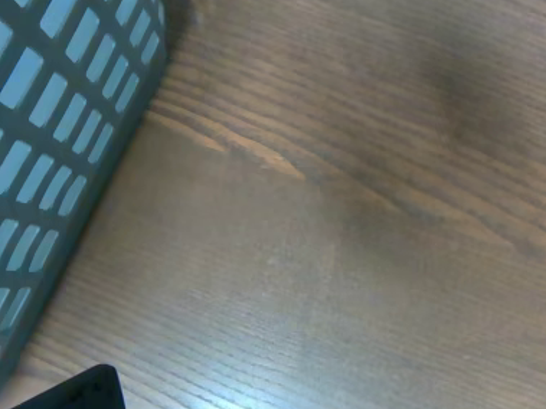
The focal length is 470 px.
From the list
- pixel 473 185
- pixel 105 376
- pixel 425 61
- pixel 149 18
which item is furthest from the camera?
pixel 425 61

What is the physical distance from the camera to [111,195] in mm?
362

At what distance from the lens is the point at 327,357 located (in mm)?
317

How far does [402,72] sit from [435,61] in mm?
28

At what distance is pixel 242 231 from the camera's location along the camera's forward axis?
34.4 centimetres

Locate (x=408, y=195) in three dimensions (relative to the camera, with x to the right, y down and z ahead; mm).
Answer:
(100, -7, 334)

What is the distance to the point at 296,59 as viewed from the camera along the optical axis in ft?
1.21

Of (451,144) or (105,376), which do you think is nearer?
(105,376)

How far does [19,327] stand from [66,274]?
0.05m

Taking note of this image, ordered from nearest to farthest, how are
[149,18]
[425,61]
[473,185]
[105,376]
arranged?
[105,376] < [149,18] < [473,185] < [425,61]

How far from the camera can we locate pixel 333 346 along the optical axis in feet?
1.04

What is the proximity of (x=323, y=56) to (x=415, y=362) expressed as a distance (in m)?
0.24

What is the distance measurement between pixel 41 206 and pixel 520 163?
31.6cm

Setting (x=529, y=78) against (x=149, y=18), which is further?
(x=529, y=78)

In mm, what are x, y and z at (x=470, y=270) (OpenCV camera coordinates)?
(141, 47, 317)

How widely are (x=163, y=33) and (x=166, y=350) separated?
217 millimetres

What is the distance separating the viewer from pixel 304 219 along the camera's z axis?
34.0cm

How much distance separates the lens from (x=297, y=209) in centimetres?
34.2

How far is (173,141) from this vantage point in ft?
1.20

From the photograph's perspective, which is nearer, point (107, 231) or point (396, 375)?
point (396, 375)

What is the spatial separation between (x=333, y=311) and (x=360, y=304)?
0.065ft

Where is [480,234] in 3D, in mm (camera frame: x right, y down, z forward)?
(150, 21, 321)

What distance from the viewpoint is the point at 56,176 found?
0.28 m
